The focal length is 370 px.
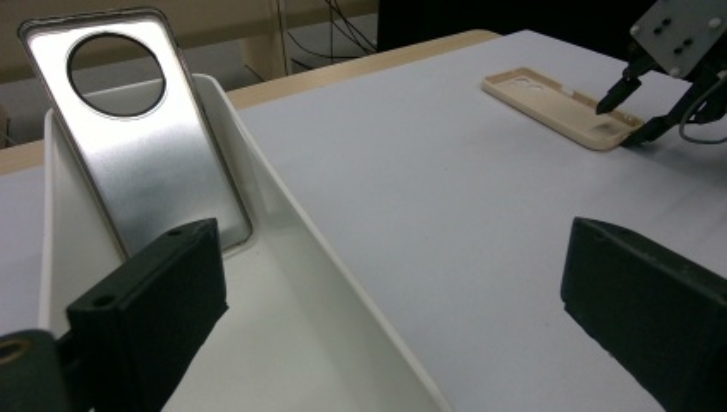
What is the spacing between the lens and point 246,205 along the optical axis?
264 mm

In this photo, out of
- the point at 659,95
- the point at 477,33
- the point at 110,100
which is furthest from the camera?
the point at 477,33

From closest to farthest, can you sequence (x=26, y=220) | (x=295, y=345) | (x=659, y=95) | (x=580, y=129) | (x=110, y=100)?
(x=295, y=345) < (x=110, y=100) < (x=26, y=220) < (x=580, y=129) < (x=659, y=95)

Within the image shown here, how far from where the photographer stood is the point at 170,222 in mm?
241

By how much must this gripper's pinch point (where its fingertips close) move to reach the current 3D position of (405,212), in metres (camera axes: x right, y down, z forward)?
(0.024, -0.003, 0.181)

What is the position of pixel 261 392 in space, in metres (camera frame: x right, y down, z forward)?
(-0.053, 0.096, 0.191)

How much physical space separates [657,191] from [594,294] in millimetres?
314

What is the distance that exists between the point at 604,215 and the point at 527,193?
60mm

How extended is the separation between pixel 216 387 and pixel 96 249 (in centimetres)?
9.7

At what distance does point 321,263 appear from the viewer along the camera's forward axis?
14.8 centimetres

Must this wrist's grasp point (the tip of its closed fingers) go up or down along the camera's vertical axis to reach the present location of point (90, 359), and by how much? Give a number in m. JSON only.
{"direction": "down", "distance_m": 0.017}

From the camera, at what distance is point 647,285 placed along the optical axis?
0.228 ft

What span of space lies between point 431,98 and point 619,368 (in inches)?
12.83

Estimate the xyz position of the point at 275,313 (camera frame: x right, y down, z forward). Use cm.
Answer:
(-5.4, 6.5, 22.6)

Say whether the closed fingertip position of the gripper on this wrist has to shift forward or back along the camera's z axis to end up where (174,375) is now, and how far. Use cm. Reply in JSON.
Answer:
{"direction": "back", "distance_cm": 4.1}

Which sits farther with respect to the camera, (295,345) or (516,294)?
(516,294)

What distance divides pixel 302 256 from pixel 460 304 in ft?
0.367

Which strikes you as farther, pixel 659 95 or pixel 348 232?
pixel 659 95

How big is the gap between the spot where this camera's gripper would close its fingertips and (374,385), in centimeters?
7.3

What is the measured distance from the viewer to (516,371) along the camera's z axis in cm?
20.1

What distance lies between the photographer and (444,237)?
0.903 feet

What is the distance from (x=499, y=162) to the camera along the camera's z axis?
1.139 feet

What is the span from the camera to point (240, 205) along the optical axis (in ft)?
0.867

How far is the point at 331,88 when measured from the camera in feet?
1.499

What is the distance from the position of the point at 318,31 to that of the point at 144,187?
229.2 cm

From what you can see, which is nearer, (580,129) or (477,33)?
(580,129)

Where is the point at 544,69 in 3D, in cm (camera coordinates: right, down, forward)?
(24.5, -18.5, 50.0)
